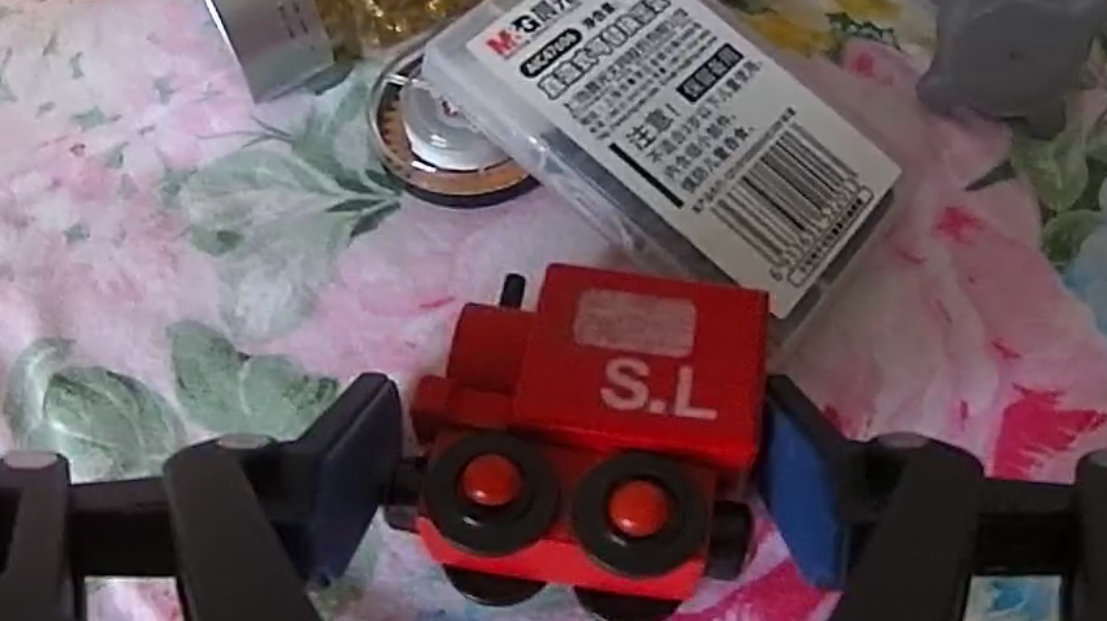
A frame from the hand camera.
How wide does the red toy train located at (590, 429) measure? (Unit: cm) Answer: 4.8 centimetres, roughly.
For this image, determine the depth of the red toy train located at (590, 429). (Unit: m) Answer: Estimated at 0.123 metres.
